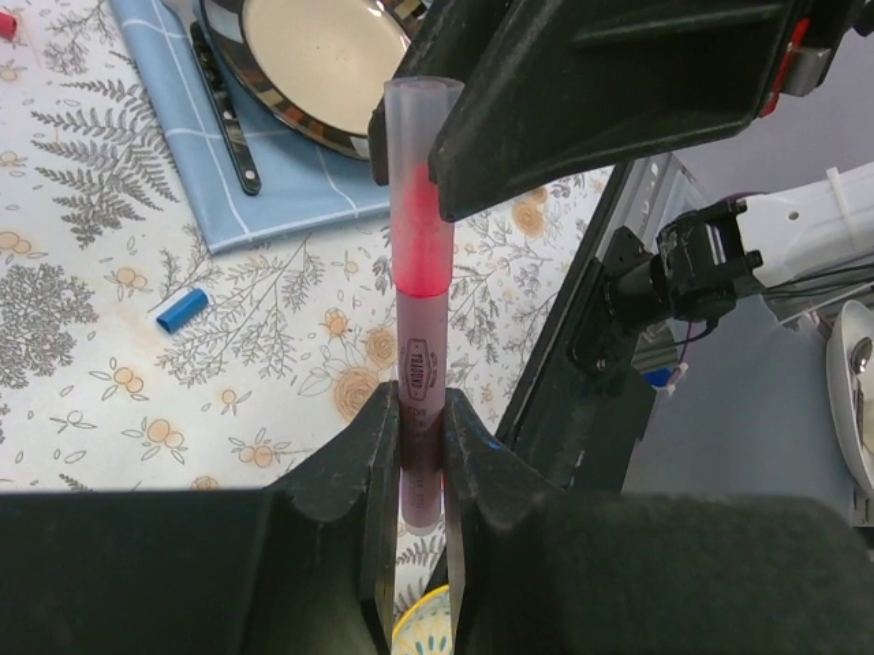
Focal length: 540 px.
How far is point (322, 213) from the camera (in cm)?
38.3
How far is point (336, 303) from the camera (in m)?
0.384
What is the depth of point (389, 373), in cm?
39.0
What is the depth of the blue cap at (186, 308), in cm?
31.0
